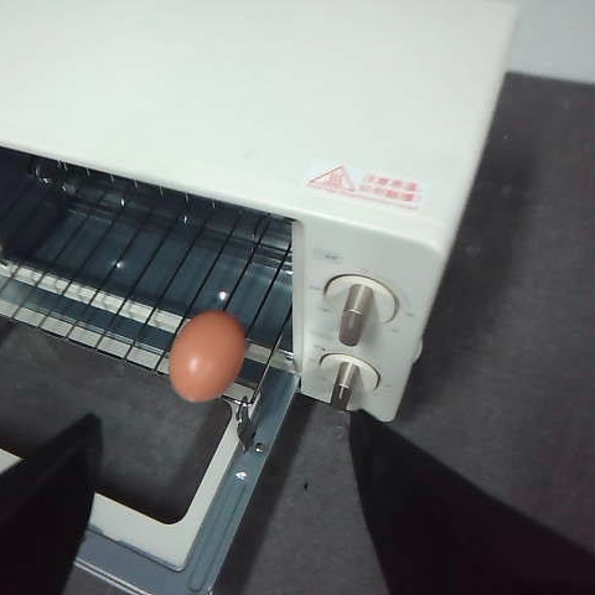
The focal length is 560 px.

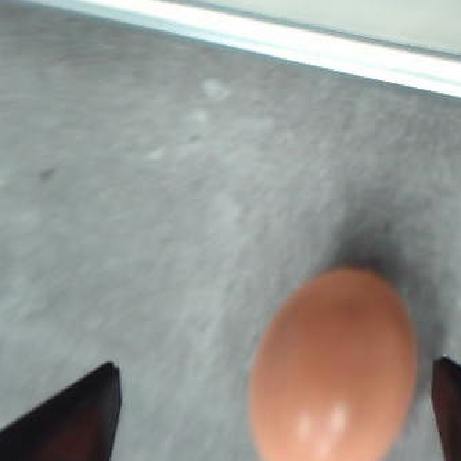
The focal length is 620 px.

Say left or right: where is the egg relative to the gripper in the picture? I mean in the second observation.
Right
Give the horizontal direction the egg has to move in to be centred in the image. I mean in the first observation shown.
Right
